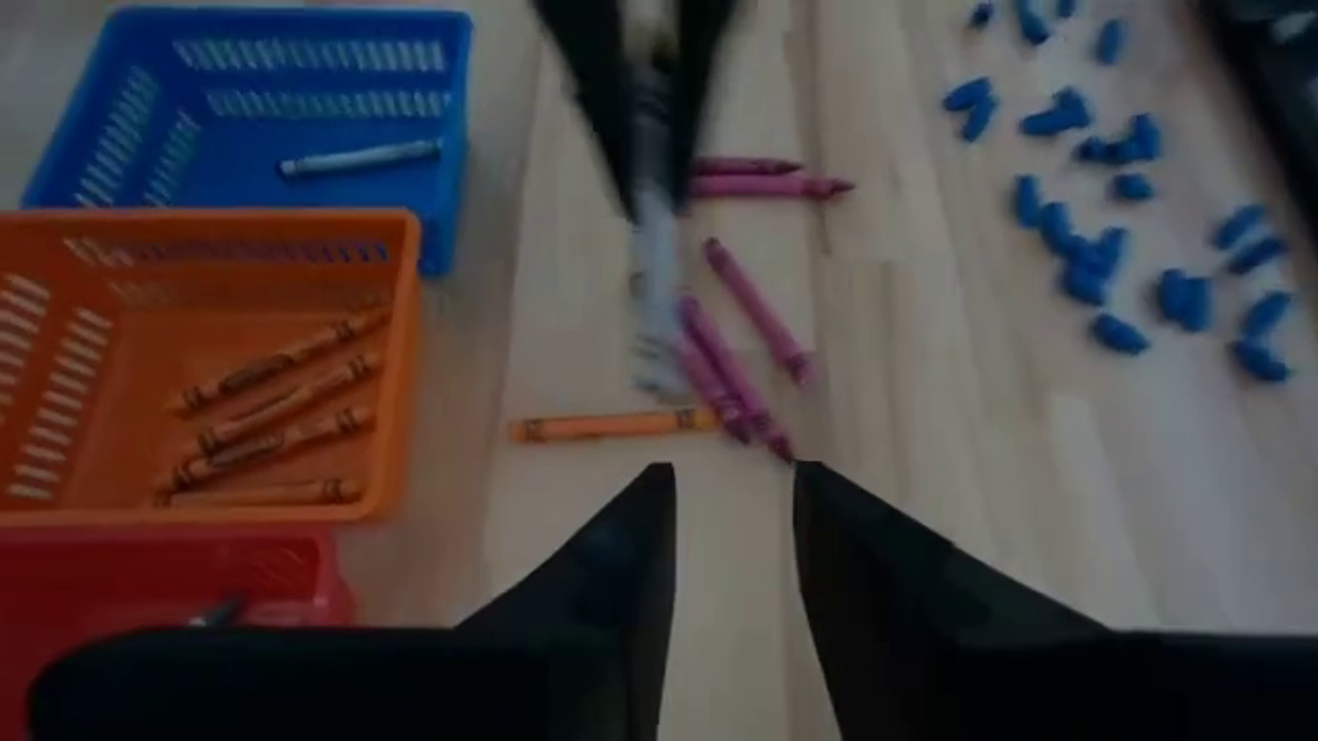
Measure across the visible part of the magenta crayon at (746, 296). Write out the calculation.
Physical size ≈ 7.8 cm
Edge pixels: (707, 243), (808, 379)
Size in the image = √((808 − 707)² + (379 − 243)²) = 169 px
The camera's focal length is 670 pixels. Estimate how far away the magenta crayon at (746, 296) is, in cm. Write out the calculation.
Depth = focal length × physical size ÷ size in the image = 670 × 7.8 ÷ 169 = 30.9 cm
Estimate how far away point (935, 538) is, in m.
0.076
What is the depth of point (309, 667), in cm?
3.5
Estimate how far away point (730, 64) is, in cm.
36.7
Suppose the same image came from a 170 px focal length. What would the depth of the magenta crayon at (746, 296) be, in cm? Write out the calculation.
Depth = focal length × physical size ÷ size in the image = 170 × 7.8 ÷ 169 = 7.8 cm
